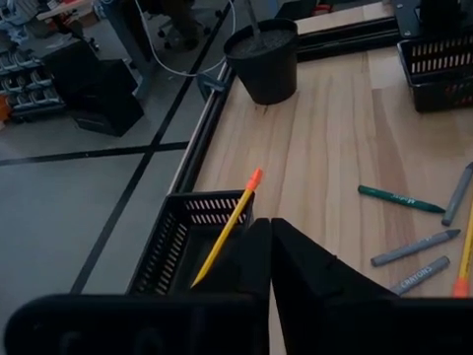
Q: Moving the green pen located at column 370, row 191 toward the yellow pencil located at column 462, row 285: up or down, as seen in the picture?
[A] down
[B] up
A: [A]
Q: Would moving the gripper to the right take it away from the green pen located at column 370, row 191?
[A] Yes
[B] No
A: [B]
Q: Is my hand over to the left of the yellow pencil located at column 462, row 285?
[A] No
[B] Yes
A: [B]
